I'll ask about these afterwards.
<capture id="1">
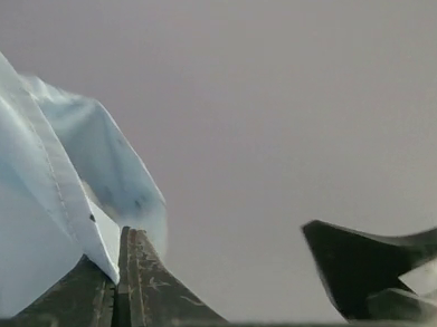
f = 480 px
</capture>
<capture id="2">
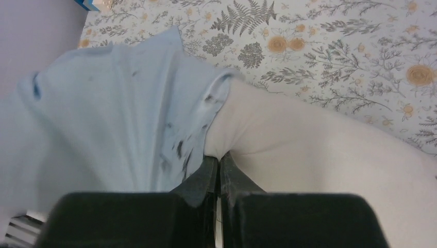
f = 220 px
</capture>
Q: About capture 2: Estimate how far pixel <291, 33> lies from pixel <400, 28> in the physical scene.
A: 19.9 cm
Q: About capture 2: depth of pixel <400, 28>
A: 41.4 cm
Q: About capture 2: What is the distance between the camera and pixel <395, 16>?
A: 42.2 cm
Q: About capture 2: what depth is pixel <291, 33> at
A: 47.8 cm
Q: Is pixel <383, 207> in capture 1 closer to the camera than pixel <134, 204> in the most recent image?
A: no
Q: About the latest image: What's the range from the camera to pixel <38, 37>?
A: 62.5 cm
